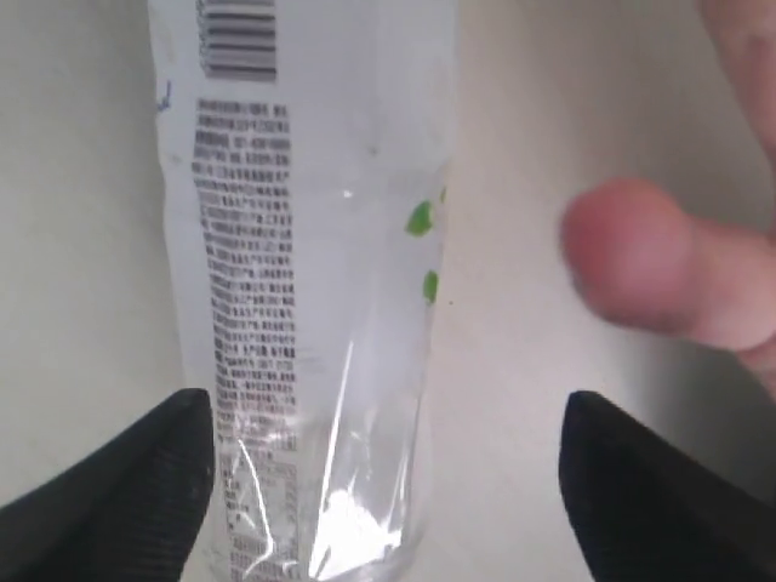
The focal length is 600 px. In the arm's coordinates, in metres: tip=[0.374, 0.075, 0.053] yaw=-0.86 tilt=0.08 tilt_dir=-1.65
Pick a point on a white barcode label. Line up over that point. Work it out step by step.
White barcode label: pixel (238, 29)
Spot straight below the gripper: (380, 396)
Gap right in the image ≈ -0.025 m
Gap up in the image ≈ 0.073 m
Image right, in the arm's axes = (cos(yaw), sin(yaw)) = (cos(-0.86), sin(-0.86)) = (0.652, -0.758)
Image up, in the arm's axes = (-sin(yaw), cos(yaw)) = (0.758, 0.652)
Move = gap right * image right + gap up * image up = -0.025 * (0.652, -0.758) + 0.073 * (0.758, 0.652) = (0.039, 0.067) m
New position = tip + move = (0.374, 0.075) + (0.039, 0.067) = (0.413, 0.142) m
Length of the move = sqrt(0.039^2 + 0.067^2) = 0.078 m
Lined up to begin with (within 0.02 m)? 0.078 >= 0.02, so no
